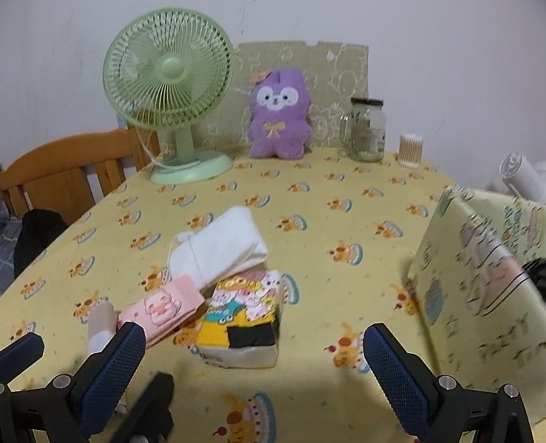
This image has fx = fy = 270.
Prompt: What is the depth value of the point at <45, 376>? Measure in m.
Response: 0.125 m

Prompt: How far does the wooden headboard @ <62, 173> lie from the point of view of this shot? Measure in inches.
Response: 27.1 in

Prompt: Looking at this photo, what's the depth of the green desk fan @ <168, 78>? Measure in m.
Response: 0.339 m

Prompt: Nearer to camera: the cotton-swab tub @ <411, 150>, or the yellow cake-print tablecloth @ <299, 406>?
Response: The yellow cake-print tablecloth

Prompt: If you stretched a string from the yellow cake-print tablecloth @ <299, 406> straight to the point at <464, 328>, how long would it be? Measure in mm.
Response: 109 mm

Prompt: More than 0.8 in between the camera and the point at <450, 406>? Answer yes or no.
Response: Yes

